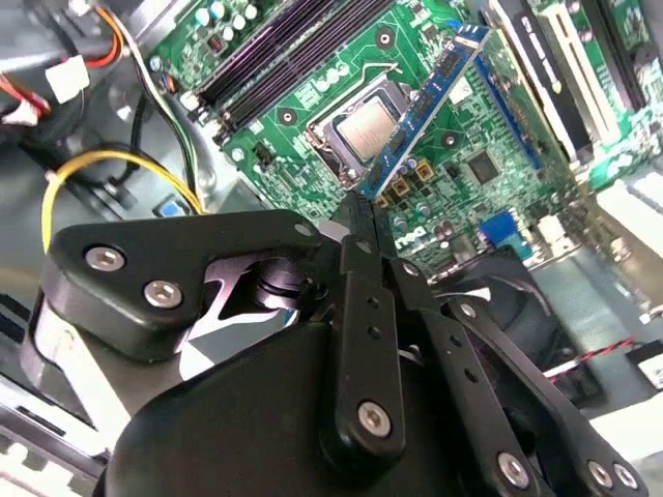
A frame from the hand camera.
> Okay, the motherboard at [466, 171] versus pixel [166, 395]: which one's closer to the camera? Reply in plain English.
That's pixel [166, 395].
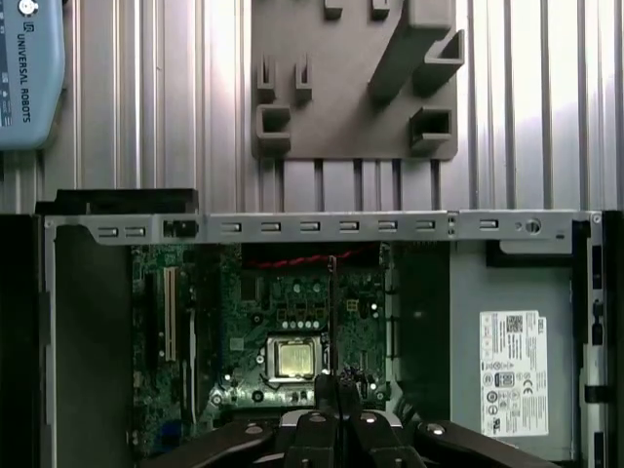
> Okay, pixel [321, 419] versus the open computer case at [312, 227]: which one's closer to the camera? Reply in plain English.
That's pixel [321, 419].
